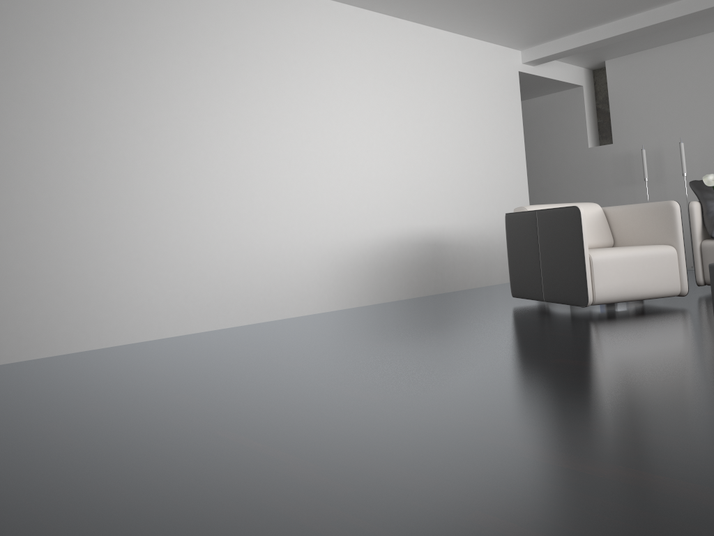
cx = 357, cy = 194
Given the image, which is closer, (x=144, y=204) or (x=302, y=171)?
(x=144, y=204)

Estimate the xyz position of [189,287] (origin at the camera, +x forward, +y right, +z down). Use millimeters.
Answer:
(3979, -1087, 602)

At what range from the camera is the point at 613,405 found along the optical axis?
1839 mm

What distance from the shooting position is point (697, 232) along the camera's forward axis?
173 inches

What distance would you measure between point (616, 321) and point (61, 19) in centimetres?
362

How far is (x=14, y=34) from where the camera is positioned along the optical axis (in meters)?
3.44

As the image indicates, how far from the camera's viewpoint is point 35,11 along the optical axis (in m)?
3.52

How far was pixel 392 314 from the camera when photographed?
14.1ft

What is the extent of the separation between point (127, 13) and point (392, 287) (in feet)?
9.52

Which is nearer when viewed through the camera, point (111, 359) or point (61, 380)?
point (61, 380)

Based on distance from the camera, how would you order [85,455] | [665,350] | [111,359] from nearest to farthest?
[85,455]
[665,350]
[111,359]

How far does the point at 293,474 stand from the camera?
1.45 m

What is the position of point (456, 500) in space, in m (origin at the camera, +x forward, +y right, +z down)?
(1.25, 0.20, 0.62)

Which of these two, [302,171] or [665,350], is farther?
[302,171]

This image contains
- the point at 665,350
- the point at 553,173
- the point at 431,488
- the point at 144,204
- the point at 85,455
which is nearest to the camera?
the point at 431,488

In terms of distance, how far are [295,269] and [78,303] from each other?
5.02 feet

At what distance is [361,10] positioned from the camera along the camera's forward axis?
17.2ft

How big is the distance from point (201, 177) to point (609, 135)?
220 inches

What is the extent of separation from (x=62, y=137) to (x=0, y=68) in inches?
19.0

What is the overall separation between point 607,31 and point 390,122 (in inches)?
98.4

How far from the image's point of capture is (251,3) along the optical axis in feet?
14.8

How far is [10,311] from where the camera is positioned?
329 cm

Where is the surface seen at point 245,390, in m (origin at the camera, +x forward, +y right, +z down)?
(2.32, -0.42, 0.74)
